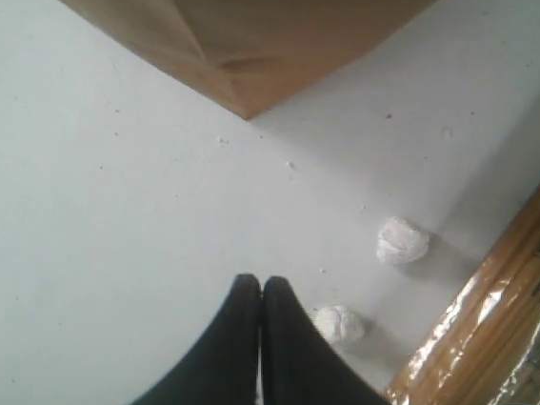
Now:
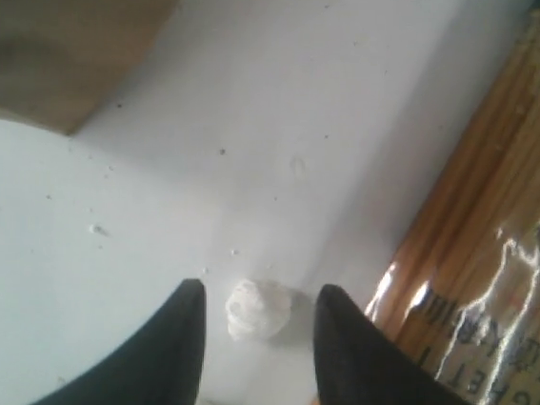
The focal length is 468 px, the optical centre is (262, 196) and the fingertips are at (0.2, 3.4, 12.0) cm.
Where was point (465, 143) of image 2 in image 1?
out of view
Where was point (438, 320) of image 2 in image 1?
out of view
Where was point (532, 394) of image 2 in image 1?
out of view
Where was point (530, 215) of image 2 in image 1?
out of view
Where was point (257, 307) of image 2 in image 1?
[408, 233]
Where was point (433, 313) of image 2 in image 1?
out of view
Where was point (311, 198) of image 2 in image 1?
[453, 160]
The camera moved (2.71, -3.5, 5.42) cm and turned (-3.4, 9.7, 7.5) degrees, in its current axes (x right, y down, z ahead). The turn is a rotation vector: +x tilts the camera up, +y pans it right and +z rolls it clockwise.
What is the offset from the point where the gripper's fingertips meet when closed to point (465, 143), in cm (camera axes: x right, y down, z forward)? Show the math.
In image 1: out of view, so can't triangulate
Depth ≈ 14.1 cm
Right of the camera = (x - centre x) × depth / focal length = (465 - 262) × 14.1 / 468 = 6.1 cm
Down from the camera = (y - centre y) × depth / focal length = (143 - 196) × 14.1 / 468 = -1.6 cm
From the fingertips = (right, down, depth) - fingertips = (6.1, -1.6, 14.1) - (0.2, 3.4, 12.0) = (5.9, -5.0, 2.1) cm
Between the fingers? no
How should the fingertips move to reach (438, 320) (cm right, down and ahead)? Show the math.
In image 1: out of view, so can't triangulate
Depth ≈ 13.3 cm
Right of the camera = (x - centre x) × depth / focal length = (438 - 262) × 13.3 / 468 = 5.0 cm
Down from the camera = (y - centre y) × depth / focal length = (320 - 196) × 13.3 / 468 = 3.5 cm
From the fingertips = (right, down, depth) - fingertips = (5.0, 3.5, 13.3) - (0.2, 3.4, 12.0) = (4.8, 0.1, 1.3) cm
Between the fingers? maybe
